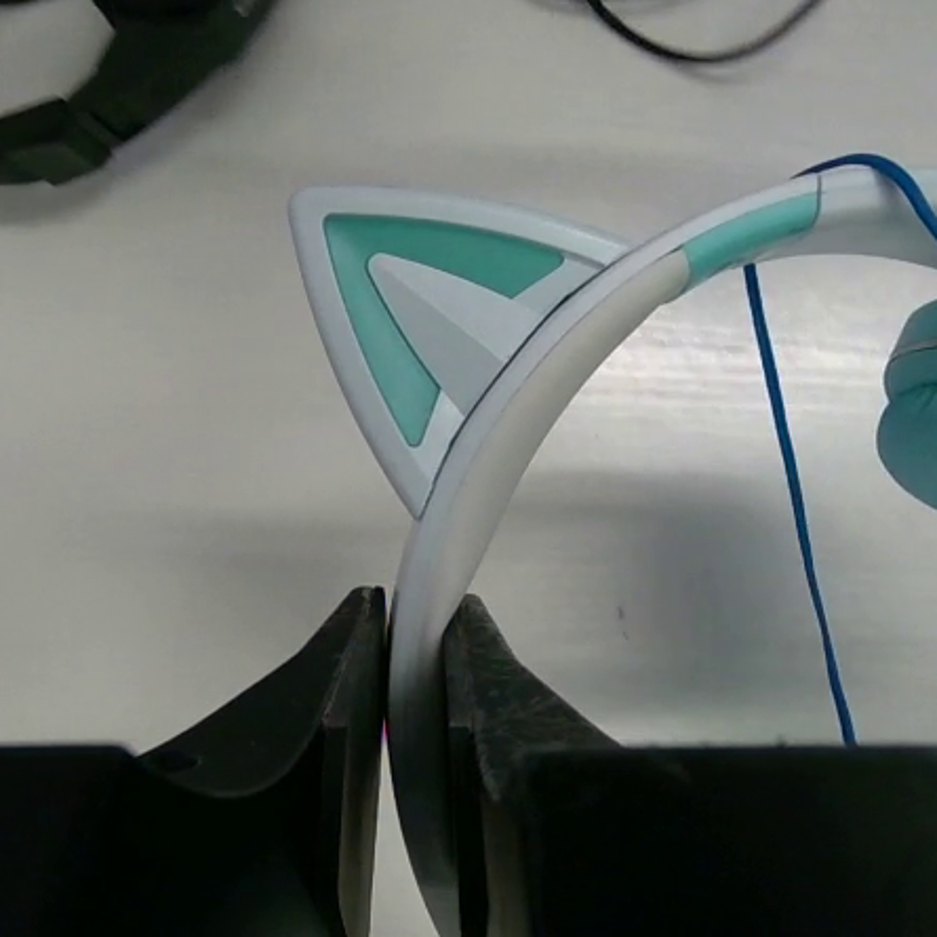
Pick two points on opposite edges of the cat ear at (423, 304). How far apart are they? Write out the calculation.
Actual size ≈ 4.1 cm
Edge pixels: (293, 202), (502, 366)
Size in the image = √((502 − 293)² + (366 − 202)²) = 266 px
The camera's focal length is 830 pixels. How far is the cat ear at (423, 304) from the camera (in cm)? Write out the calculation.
Depth = focal length × actual size / size in the image = 830 × 4.1 / 266 = 12.8 cm
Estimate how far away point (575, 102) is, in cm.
28.4
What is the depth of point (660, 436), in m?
0.28
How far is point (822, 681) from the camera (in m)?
0.27
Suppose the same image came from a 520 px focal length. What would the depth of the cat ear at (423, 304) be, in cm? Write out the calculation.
Depth = focal length × actual size / size in the image = 520 × 4.1 / 266 = 8.0 cm
